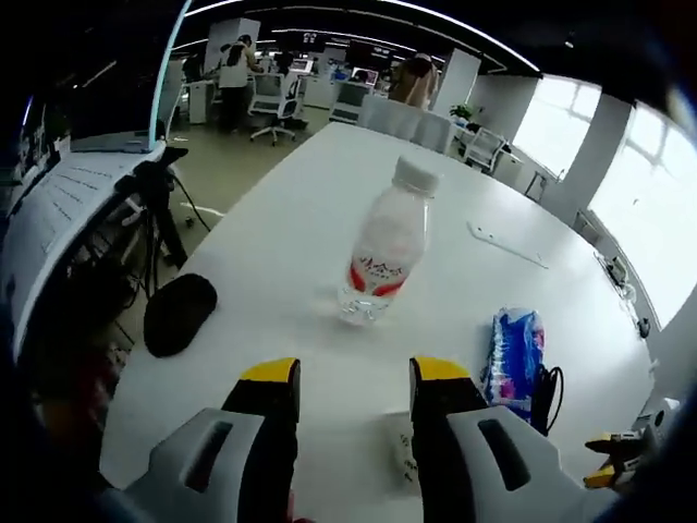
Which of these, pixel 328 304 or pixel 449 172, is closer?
pixel 328 304

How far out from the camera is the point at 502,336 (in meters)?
0.244

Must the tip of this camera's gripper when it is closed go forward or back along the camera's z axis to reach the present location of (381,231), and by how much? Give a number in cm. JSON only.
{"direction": "forward", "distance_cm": 3.2}

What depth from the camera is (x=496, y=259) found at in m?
0.406

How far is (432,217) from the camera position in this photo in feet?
1.460

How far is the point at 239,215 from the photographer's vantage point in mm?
313

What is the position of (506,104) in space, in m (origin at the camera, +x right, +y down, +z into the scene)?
(3.146, -3.235, 3.165)

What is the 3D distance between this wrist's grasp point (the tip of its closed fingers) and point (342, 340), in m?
0.106

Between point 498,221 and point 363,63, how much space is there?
3.076 metres

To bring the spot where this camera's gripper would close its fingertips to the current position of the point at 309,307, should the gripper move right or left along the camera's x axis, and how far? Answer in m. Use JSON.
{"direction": "left", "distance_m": 0.047}

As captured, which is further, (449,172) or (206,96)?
(206,96)

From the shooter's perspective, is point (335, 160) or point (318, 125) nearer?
point (335, 160)

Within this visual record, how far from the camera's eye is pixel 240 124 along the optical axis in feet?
8.023

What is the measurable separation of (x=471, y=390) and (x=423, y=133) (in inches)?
43.12

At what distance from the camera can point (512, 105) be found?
3.022m

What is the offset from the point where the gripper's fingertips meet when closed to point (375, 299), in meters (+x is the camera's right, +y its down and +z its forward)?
(0.020, -0.016, 0.074)

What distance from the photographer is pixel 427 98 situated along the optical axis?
2061 mm

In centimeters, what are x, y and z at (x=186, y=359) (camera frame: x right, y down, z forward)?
(-16.2, 9.5, 16.1)

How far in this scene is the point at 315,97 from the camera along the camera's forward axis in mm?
3857

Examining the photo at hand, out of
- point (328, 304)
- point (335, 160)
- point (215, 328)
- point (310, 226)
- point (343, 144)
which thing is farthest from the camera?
point (343, 144)

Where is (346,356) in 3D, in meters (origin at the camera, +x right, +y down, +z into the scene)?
(-0.008, 0.095, 0.213)

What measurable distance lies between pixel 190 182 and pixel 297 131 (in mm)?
1834

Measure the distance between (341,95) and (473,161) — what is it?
1.977m

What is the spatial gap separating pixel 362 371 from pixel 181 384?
17.9cm

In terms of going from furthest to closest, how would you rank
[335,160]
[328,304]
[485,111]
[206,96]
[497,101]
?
[485,111] > [497,101] > [206,96] > [335,160] > [328,304]

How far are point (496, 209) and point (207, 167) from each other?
2.357 metres

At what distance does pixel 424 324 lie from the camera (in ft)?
0.858
